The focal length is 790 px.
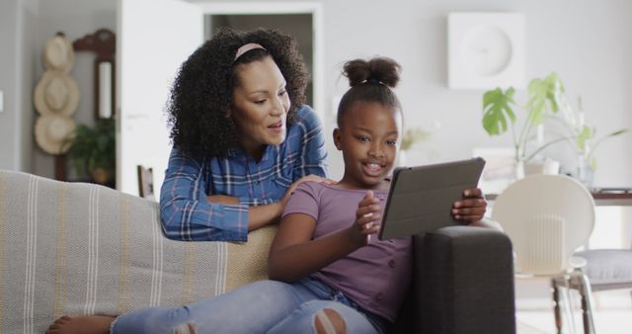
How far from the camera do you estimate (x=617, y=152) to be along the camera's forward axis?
5.22m

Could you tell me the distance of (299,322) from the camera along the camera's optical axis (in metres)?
1.43

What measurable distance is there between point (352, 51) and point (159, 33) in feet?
4.19

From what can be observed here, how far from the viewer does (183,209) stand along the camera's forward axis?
1.76 metres

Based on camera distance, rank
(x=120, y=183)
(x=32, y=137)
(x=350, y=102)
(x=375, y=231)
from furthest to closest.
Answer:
1. (x=32, y=137)
2. (x=120, y=183)
3. (x=350, y=102)
4. (x=375, y=231)

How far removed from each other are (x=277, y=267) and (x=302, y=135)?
45 cm

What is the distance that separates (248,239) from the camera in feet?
5.97

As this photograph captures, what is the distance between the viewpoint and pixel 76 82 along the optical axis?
18.2 ft

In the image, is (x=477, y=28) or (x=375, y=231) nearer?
(x=375, y=231)

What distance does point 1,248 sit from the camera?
1675 mm

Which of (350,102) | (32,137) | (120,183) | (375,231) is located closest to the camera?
(375,231)

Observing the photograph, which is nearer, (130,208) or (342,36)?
(130,208)

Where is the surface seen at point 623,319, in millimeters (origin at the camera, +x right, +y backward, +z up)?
(1736, -4461, -861)

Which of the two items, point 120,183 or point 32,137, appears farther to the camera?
point 32,137

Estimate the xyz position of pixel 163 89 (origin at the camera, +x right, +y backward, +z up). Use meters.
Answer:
(-0.98, -5.09, 0.50)

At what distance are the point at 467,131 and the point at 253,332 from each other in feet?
12.9

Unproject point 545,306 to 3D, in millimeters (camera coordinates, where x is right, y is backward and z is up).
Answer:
(1412, -4859, -859)

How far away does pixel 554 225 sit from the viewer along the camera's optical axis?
3.07 metres

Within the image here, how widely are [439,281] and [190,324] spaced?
1.54 feet

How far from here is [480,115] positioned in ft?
17.2

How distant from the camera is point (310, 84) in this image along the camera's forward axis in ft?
25.8

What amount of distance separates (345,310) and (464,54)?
4042mm

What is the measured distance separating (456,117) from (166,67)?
6.33 ft
